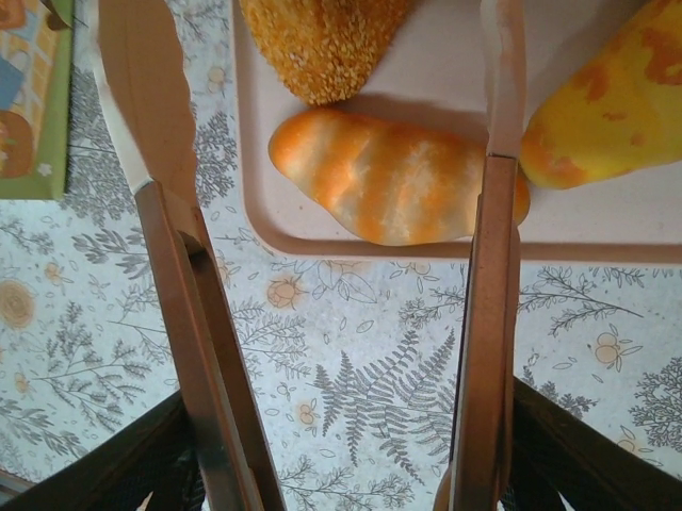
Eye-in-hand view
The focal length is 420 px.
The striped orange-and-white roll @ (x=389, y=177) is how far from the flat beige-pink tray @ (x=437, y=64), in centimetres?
Roughly 7.0 centimetres.

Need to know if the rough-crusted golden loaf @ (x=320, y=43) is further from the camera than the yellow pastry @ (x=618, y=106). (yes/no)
Yes.

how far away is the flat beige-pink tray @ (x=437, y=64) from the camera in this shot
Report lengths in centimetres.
Its depth is about 20.8 centimetres.

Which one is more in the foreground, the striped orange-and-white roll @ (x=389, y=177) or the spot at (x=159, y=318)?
The striped orange-and-white roll @ (x=389, y=177) is nearer.

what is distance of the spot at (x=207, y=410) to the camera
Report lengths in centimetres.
Looks like 7.3 centimetres.

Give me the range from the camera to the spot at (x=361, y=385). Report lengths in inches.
Depth: 10.0 inches.

